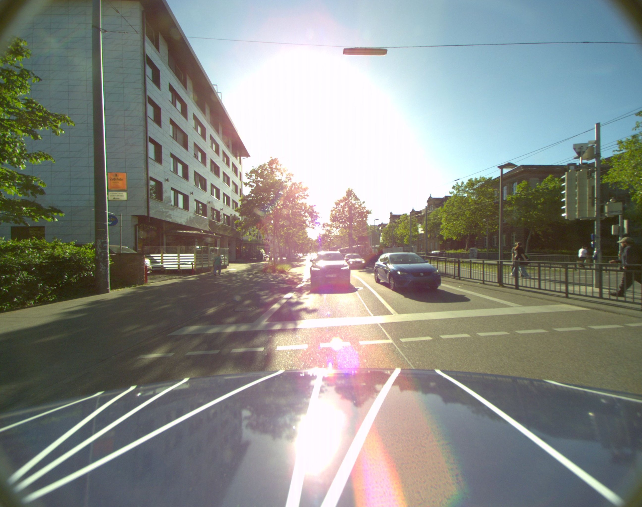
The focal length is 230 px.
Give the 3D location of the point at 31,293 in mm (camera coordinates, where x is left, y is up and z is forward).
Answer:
(8922, -1162, 6922)

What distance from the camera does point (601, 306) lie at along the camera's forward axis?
5380 millimetres

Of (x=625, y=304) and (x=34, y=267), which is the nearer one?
(x=625, y=304)

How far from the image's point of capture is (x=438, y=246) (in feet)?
228

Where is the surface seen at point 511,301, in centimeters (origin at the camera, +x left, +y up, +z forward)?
(-586, -140, 700)

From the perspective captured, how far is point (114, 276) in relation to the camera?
35.2 ft

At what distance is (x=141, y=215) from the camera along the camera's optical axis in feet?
53.0

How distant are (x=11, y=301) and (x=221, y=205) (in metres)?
26.3

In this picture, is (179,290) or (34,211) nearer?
(34,211)

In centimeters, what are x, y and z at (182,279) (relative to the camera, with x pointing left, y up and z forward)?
(899, -152, 1455)

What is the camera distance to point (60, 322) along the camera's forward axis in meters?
5.58

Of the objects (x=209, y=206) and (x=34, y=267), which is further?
(x=209, y=206)

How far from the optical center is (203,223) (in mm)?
25343

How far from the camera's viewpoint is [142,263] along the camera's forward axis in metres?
11.1

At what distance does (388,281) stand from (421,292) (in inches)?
53.7

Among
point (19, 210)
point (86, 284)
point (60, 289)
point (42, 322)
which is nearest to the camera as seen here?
point (42, 322)

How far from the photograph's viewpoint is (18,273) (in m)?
6.59

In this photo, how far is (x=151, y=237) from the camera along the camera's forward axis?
2083cm

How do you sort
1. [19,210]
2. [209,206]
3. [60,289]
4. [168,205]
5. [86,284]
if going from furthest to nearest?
[209,206] → [168,205] → [86,284] → [60,289] → [19,210]

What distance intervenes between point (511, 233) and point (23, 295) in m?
59.5

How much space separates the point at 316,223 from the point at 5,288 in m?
18.7

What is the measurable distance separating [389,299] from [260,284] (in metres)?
7.38

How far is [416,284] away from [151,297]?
10.0 metres
